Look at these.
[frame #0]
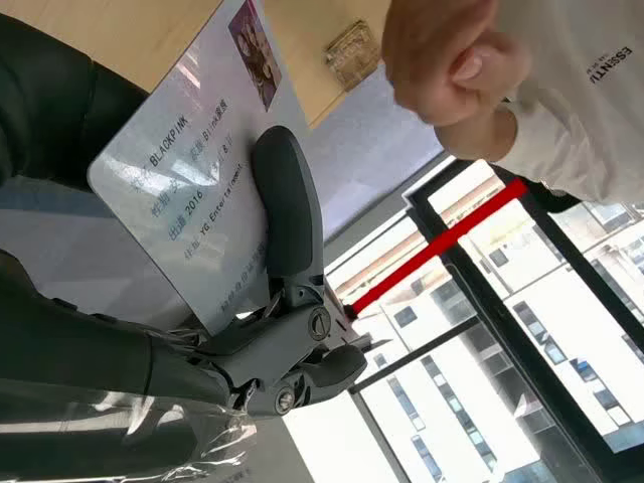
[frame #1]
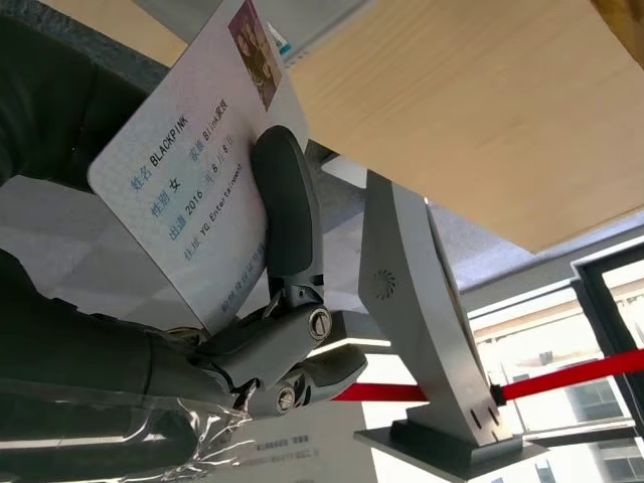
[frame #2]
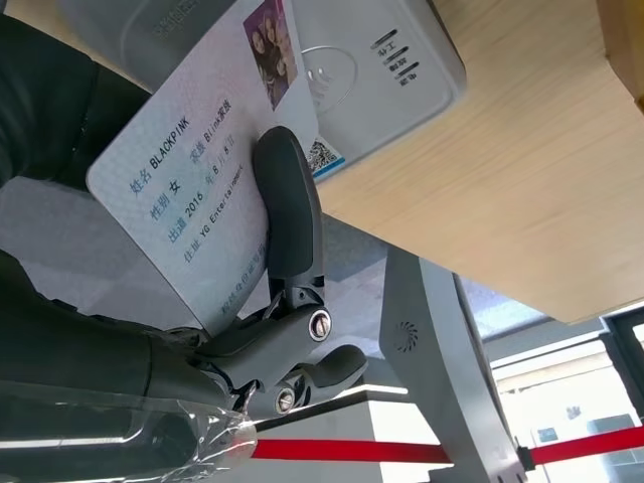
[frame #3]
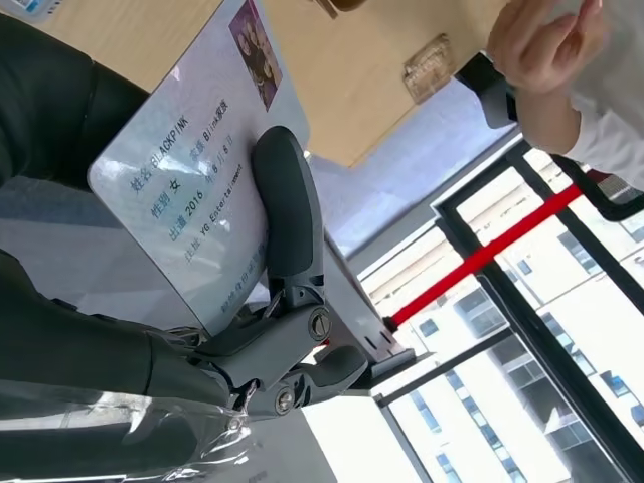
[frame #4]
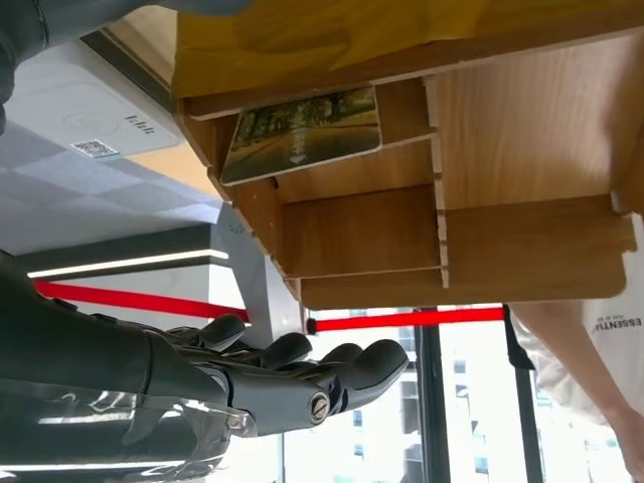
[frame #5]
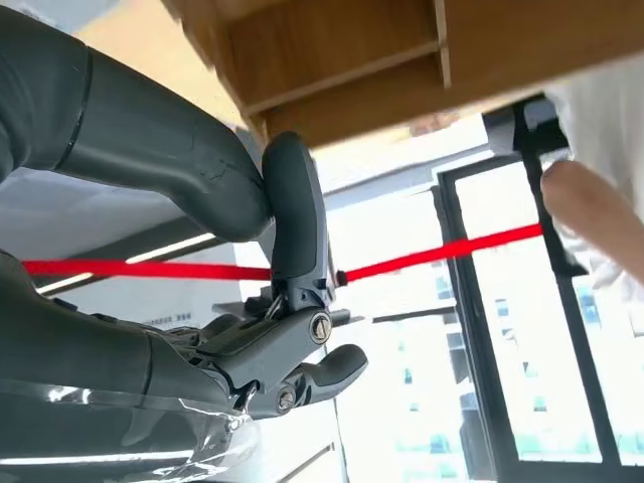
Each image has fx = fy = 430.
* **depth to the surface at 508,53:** 0.21 metres
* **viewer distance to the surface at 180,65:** 0.36 metres
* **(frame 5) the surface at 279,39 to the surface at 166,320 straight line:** 3.56 metres
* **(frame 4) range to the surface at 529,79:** 0.20 metres
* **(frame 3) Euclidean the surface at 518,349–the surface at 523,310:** 0.32 metres
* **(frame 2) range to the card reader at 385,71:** 0.15 metres
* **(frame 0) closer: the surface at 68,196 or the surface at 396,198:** the surface at 68,196
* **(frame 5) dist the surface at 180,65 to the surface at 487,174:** 3.85 metres
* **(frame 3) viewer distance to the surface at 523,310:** 3.48 metres
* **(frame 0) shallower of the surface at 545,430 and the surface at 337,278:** the surface at 545,430
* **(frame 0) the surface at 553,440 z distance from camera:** 3.30 metres
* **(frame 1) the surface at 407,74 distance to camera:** 0.25 metres
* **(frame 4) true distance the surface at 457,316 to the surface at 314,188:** 1.42 metres
